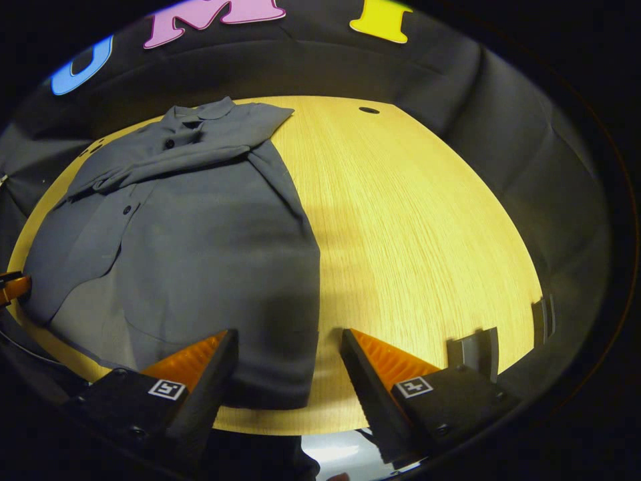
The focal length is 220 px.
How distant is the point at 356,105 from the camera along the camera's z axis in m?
0.47

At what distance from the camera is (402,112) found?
0.49 m

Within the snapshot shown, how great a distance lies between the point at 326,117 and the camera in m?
0.38

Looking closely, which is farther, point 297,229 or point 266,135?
point 266,135

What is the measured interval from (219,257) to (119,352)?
0.14 meters

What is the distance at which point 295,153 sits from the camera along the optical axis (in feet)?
0.89

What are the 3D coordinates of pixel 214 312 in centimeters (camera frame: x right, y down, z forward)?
(-7.4, 5.9, 13.2)

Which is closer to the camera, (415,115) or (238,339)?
(238,339)

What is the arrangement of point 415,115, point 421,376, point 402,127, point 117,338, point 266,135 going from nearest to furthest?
point 421,376, point 117,338, point 266,135, point 402,127, point 415,115

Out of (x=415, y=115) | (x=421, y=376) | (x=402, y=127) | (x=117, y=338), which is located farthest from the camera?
(x=415, y=115)

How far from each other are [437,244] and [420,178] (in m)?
0.12

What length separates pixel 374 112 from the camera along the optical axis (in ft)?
1.45

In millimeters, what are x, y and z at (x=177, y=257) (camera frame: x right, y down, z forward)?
(-120, 16, 153)

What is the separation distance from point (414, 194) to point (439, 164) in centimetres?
14.2

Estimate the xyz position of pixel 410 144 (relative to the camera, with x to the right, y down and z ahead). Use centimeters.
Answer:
(17.7, -20.1, 34.0)

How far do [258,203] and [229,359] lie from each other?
0.512ft

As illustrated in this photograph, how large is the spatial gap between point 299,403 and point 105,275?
22.0cm

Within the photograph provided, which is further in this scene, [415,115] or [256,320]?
[415,115]

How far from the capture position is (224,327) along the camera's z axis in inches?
5.03

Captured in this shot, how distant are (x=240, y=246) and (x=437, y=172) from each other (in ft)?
1.02

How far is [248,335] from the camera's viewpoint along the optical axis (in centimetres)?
12.7

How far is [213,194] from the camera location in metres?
0.20

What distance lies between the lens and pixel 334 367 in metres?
0.13
